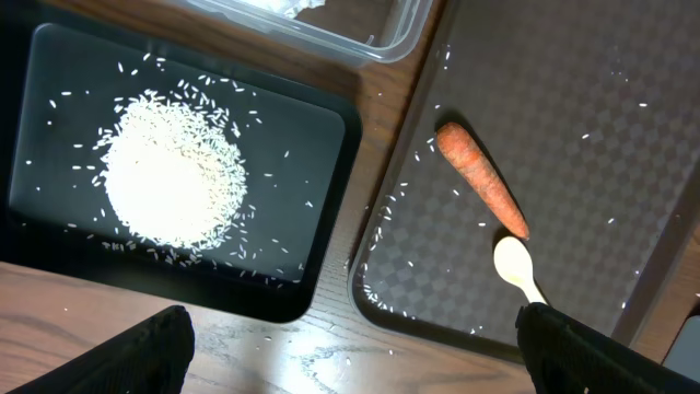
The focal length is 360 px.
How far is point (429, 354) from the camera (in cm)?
35.2
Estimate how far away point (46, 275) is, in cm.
30.4
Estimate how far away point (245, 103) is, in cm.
29.0
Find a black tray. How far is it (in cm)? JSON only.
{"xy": [67, 53], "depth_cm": 27.1}
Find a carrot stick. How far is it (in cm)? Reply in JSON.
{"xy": [463, 153], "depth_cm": 29.2}
